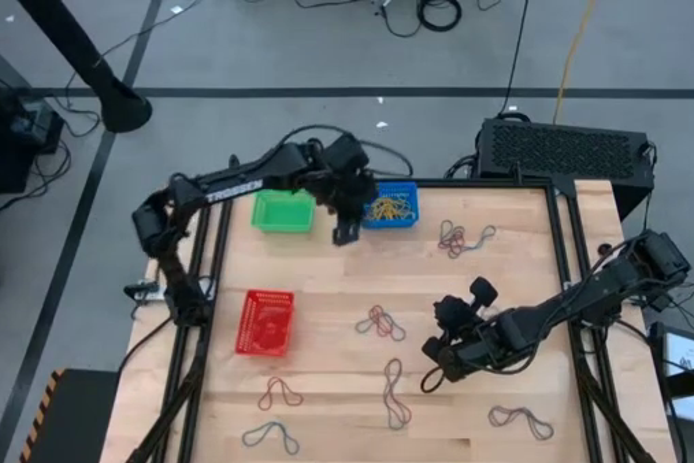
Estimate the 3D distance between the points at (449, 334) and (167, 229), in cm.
53.7
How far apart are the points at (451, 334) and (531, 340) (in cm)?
19.3
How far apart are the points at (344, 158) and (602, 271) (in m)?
0.46
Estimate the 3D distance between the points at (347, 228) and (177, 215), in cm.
30.2
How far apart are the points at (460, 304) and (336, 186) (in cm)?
32.0
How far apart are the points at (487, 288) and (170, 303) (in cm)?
68.2
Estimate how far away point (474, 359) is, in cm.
72.7
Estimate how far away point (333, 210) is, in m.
0.88
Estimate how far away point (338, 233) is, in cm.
85.1
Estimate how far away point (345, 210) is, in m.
0.87
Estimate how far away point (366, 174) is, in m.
0.85
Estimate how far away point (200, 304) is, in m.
0.94
